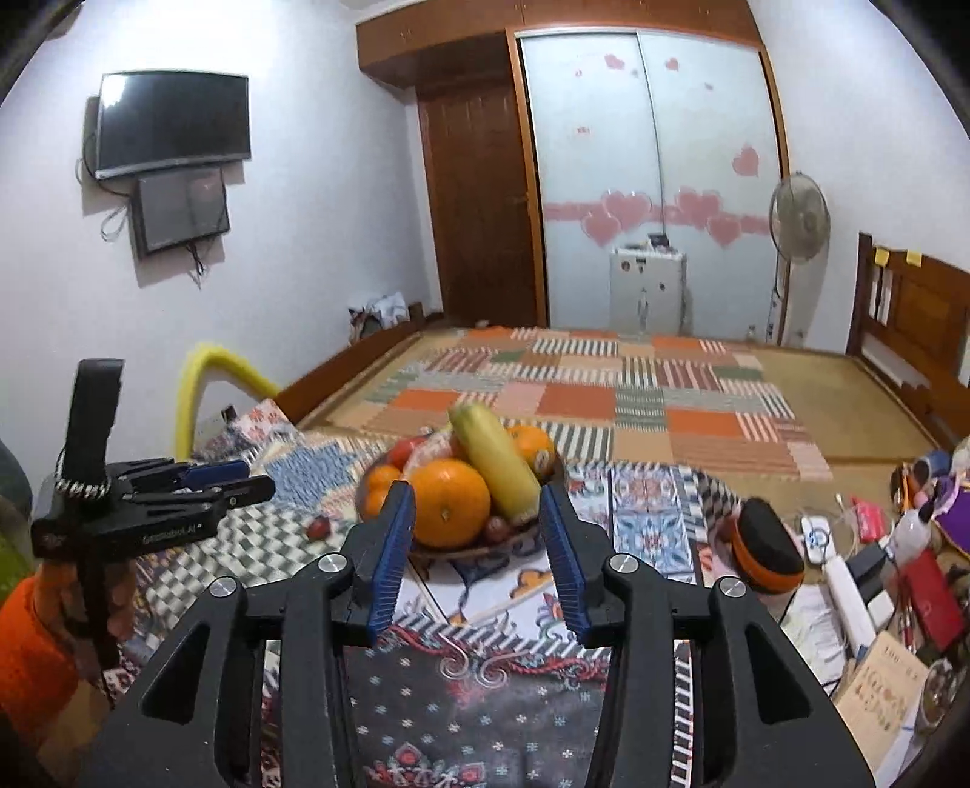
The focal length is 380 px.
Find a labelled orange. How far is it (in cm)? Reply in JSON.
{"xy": [453, 499], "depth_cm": 25.1}
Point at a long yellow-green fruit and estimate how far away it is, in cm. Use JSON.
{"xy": [490, 447], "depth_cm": 28.8}
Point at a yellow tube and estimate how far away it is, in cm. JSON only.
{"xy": [207, 354], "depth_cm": 113.9}
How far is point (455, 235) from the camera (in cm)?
269.3
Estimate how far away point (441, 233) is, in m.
2.724
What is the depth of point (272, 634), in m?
0.060
